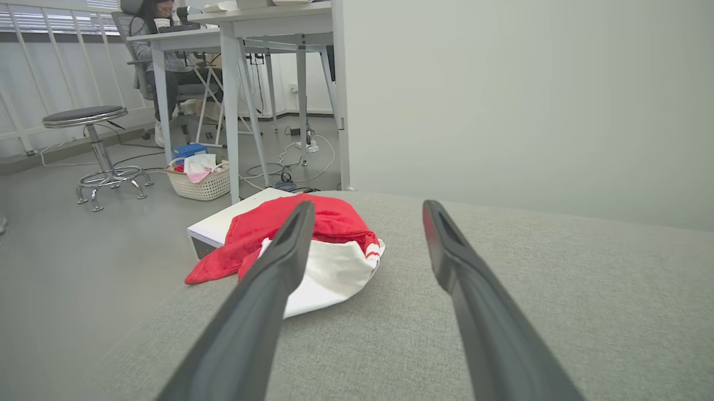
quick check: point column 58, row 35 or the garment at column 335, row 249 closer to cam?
the garment at column 335, row 249
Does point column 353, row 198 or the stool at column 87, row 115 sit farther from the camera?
the stool at column 87, row 115
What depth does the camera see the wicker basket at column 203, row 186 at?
1.30m
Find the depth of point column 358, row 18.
0.64m
